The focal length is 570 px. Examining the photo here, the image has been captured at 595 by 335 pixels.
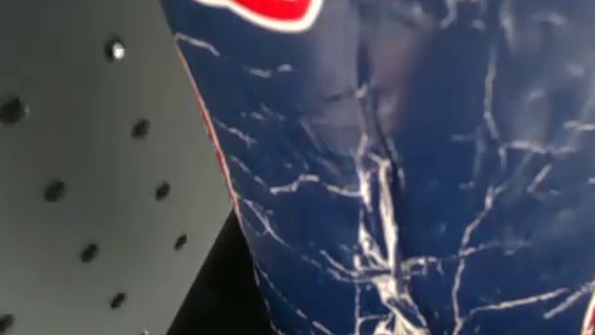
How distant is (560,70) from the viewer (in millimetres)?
41

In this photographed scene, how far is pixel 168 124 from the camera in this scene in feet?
0.487

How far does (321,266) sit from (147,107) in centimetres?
9.4

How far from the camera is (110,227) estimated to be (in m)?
0.148

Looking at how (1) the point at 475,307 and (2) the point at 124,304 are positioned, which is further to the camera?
(2) the point at 124,304

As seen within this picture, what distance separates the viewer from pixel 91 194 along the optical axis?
0.454 ft

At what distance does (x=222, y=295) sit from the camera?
0.083 metres

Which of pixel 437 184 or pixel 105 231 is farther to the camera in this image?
pixel 105 231

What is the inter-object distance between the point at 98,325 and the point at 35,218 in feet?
0.146

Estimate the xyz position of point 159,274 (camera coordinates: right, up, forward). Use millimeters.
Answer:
(-39, -31, 173)

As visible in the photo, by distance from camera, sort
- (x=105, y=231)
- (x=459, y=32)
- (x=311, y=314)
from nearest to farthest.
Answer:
(x=459, y=32) → (x=311, y=314) → (x=105, y=231)

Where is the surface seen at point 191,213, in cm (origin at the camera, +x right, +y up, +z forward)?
(-3.0, -1.3, 17.2)

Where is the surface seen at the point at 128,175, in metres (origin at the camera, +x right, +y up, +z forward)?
(-0.040, -0.002, 0.145)

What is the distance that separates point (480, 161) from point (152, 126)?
0.360 feet

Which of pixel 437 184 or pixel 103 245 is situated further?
pixel 103 245

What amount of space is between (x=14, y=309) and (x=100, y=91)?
52mm

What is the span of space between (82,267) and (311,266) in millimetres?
104

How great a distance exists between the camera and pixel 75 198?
0.442ft

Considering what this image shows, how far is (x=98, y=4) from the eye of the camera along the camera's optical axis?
0.387 feet

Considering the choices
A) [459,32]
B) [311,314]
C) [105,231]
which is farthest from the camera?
[105,231]

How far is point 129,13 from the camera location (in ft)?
0.411

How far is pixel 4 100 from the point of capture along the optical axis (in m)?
0.111
